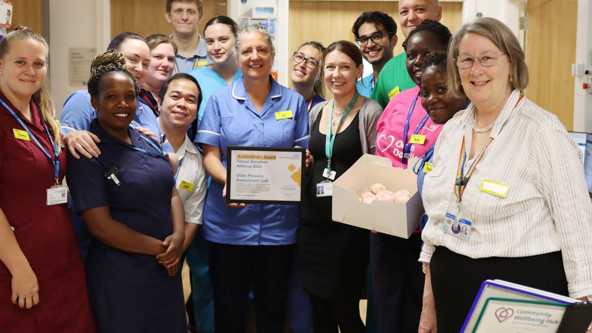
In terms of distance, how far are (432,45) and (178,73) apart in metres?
1.28

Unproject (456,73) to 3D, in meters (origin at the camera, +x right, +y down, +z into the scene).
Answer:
(0.50, -0.29, 1.69)

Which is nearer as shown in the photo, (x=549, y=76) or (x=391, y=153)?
(x=391, y=153)

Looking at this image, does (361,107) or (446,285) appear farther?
(361,107)

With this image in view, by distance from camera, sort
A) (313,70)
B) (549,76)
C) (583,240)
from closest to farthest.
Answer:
(583,240), (313,70), (549,76)

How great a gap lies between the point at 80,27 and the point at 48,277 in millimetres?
3823

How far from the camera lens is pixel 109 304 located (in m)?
2.03

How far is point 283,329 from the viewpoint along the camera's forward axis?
269cm

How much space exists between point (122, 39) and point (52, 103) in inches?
27.7

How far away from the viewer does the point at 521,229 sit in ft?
4.70

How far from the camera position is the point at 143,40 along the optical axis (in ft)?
8.94

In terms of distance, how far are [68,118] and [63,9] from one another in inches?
132

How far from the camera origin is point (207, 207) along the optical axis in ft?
8.64

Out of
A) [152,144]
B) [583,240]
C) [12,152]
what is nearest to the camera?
[583,240]

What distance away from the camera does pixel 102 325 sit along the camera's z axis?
6.69 feet

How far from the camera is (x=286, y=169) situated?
2.36 metres

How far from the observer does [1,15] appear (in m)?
2.83

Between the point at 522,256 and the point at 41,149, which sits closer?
the point at 522,256

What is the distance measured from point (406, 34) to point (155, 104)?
1.41 metres

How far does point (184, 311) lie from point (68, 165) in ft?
2.51

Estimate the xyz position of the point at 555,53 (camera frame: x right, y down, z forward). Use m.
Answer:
(2.51, -1.09, 5.23)

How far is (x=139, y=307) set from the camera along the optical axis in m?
2.05

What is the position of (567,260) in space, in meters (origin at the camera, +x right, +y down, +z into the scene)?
(0.71, 0.24, 1.41)
